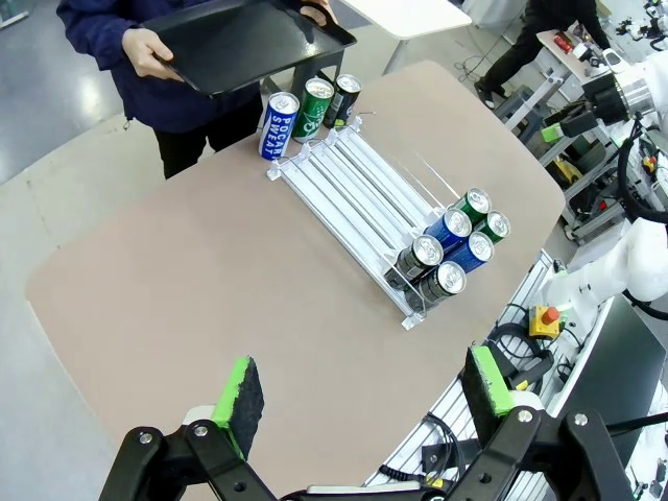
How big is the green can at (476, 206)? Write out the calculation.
Actual span ~ 5.0 cm
Edges: (464, 194), (485, 215)
Span in pixels = sqrt((485 - 464)**2 + (215 - 194)**2) = 30 px
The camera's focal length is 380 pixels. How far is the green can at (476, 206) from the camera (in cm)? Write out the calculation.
Depth = focal length * actual span / span in pixels = 380 * 5.0 / 30 = 63.3 cm
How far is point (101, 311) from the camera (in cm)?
49.8
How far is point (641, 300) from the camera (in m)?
0.646
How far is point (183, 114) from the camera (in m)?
0.773
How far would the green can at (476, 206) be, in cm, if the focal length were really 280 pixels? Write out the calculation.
Depth = focal length * actual span / span in pixels = 280 * 5.0 / 30 = 46.7 cm
